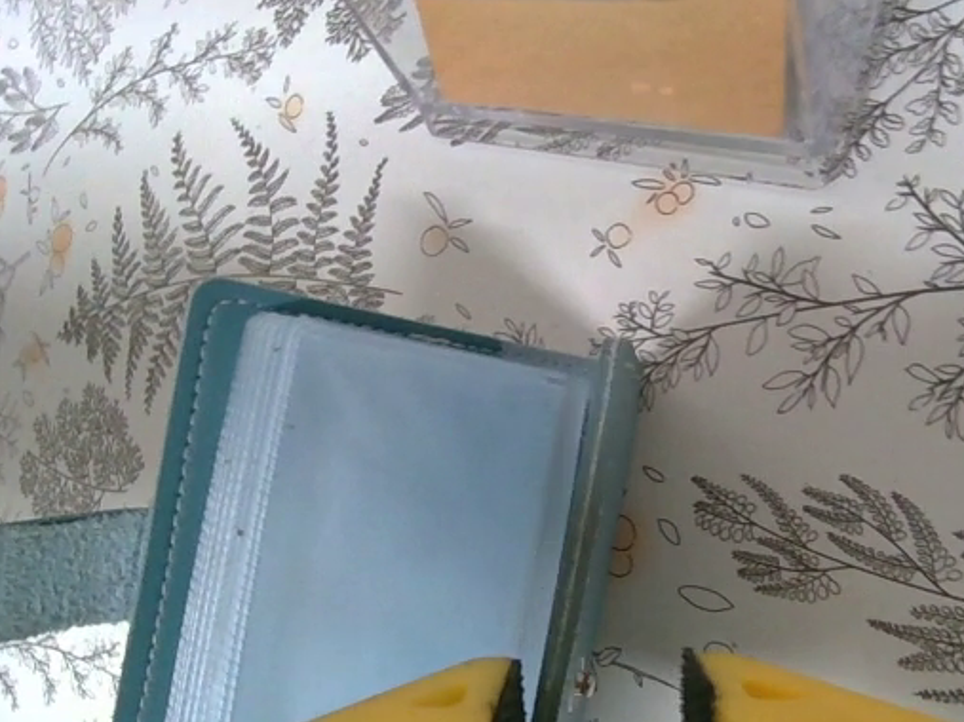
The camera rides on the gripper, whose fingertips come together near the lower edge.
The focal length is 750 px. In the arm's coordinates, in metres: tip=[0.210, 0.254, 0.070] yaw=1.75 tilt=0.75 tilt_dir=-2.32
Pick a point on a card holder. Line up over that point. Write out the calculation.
Card holder: pixel (388, 500)
Spot straight below the gripper: (746, 624)
Offset right in the image ≈ -0.047 m
Offset up in the image ≈ 0.025 m
Image right, in the arm's axes = (cos(yaw), sin(yaw)) = (cos(1.75), sin(1.75)) = (-0.178, 0.984)
Image up, in the arm's axes = (-sin(yaw), cos(yaw)) = (-0.984, -0.178)
Move = offset right × image right + offset up × image up = -0.047 × (-0.178, 0.984) + 0.025 × (-0.984, -0.178) = (-0.016, -0.051) m
New position = tip + move = (0.210, 0.254) + (-0.016, -0.051) = (0.194, 0.203) m
Distance to move = √((-0.016)² + (-0.051)²) = 0.053 m
Already lined up (within 0.02 m)? 0.053 ≥ 0.02, so no
